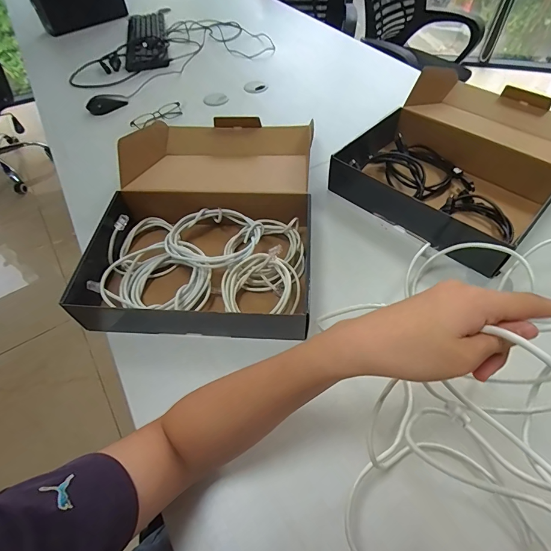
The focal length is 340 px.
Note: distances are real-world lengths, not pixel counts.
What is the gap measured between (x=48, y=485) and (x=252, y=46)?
1.27m

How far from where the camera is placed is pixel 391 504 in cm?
38.5

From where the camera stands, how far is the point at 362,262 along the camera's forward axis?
1.944ft

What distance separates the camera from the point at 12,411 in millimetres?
1265

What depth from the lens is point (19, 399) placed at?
1276 mm

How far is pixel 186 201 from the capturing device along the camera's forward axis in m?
0.60

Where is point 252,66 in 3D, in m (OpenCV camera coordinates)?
(-0.068, -0.634, 1.034)

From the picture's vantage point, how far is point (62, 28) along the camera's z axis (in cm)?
122.9

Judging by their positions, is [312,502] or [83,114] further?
[83,114]

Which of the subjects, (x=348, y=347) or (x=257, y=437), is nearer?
(x=348, y=347)

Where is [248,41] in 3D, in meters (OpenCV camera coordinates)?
(-0.092, -0.786, 1.147)

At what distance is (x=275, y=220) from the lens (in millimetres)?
596

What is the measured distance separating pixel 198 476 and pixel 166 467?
0.04 meters

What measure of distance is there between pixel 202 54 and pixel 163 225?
75.2cm

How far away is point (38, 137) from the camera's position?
82.55 inches

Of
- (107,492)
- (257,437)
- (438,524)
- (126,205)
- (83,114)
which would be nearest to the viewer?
(107,492)

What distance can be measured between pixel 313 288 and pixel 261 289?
0.08 metres

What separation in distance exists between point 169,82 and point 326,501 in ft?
3.58

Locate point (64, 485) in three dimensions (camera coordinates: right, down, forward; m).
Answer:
(-0.163, 0.163, 0.264)

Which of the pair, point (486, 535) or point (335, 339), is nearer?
point (335, 339)

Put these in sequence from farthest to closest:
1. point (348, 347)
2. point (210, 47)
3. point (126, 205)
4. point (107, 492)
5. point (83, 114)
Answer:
point (210, 47) > point (83, 114) > point (126, 205) > point (107, 492) > point (348, 347)

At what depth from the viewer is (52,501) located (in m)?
0.25

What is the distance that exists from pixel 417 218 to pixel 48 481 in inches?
24.11
